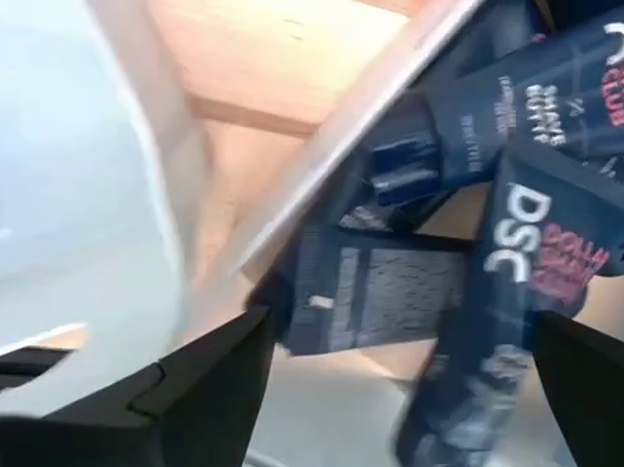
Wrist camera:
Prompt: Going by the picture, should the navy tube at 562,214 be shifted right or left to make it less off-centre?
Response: Left.

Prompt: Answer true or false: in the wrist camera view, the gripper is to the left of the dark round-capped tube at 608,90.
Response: True.

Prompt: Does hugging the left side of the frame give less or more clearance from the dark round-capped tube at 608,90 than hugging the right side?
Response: More.

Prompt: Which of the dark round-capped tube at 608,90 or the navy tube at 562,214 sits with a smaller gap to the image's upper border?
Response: The dark round-capped tube.

